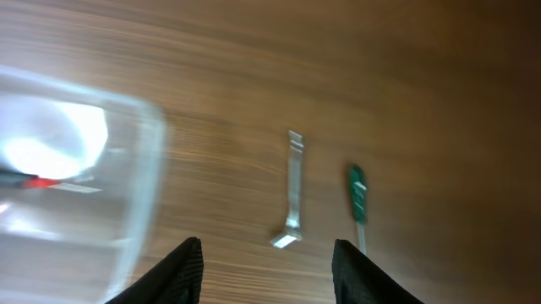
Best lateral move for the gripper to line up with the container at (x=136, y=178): left.
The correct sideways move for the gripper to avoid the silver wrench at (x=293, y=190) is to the left.
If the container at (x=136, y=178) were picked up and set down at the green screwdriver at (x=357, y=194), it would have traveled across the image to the right.
